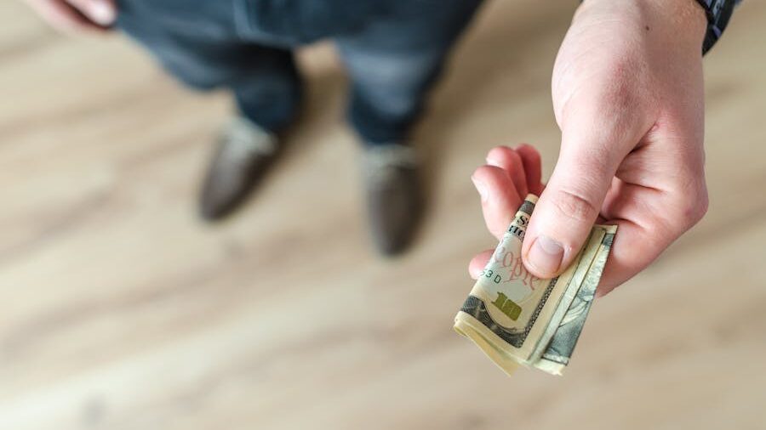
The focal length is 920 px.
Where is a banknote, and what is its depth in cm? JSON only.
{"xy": [533, 302], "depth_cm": 40.6}
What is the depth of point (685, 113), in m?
0.393
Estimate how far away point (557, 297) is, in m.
0.407
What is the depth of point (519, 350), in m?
0.398
